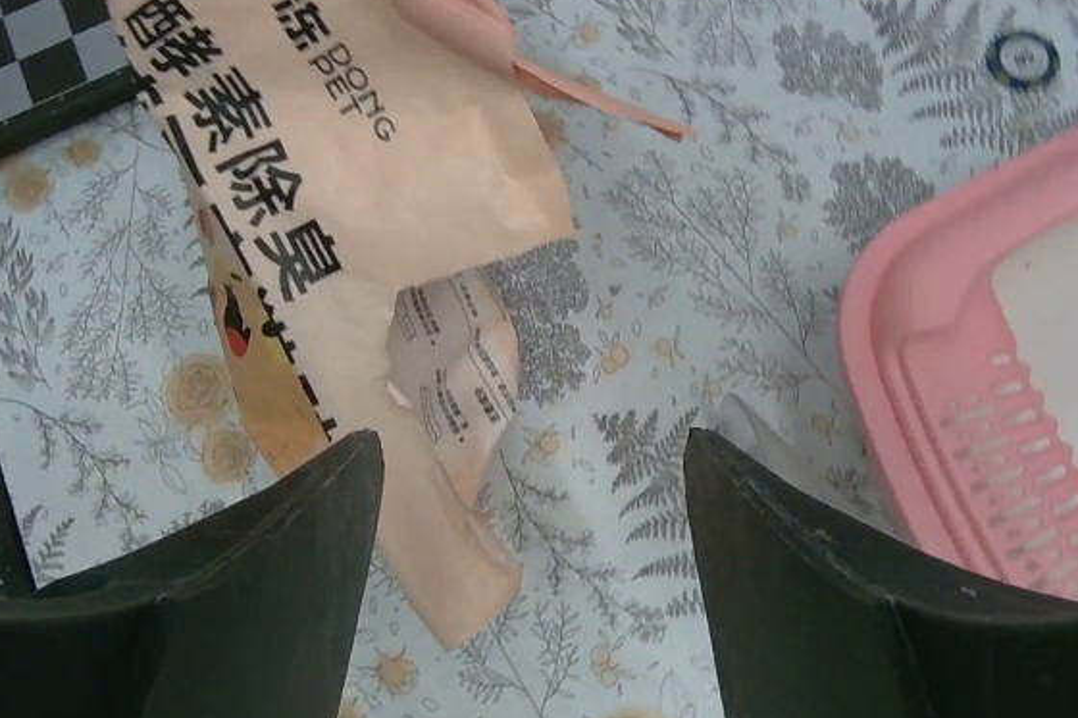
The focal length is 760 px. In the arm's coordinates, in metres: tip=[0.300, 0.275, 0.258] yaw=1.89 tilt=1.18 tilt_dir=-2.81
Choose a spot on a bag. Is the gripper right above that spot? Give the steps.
Bag: pixel (322, 56)
Spot straight below the gripper: (562, 534)
Gap right in the picture ≈ -0.067 m
Gap up in the picture ≈ 0.128 m
Picture right, in the arm's axes = (cos(yaw), sin(yaw)) = (cos(1.89), sin(1.89)) = (-0.314, 0.949)
Picture up, in the arm's axes = (-sin(yaw), cos(yaw)) = (-0.949, -0.314)
Move = gap right × picture right + gap up × picture up = -0.067 × (-0.314, 0.949) + 0.128 × (-0.949, -0.314) = (-0.100, -0.104) m
New position = tip + move = (0.300, 0.275) + (-0.100, -0.104) = (0.200, 0.171) m
Length of the move = √((-0.100)² + (-0.104)²) = 0.144 m
Lined up (within 0.02 m)? 0.144 ≥ 0.02, so no
